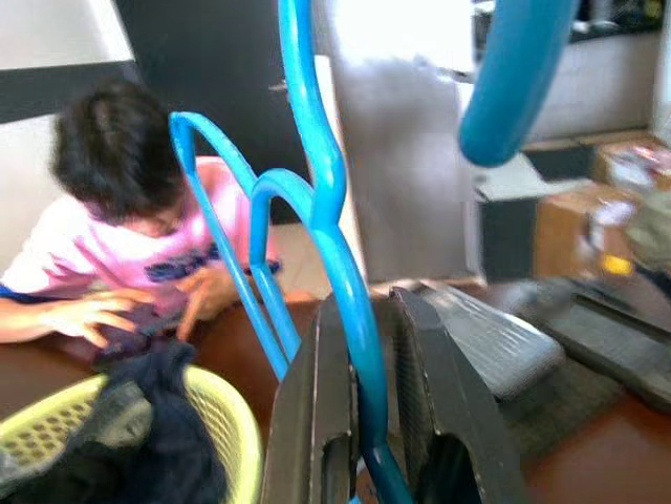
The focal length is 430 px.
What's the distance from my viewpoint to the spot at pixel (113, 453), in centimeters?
35.5
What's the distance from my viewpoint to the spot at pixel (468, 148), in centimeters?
7.7
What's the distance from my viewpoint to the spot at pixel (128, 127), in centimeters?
58.8
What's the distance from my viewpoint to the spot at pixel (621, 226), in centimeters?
133.7
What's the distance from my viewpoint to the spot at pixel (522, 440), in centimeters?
35.6
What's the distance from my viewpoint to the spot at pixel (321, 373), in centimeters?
7.2
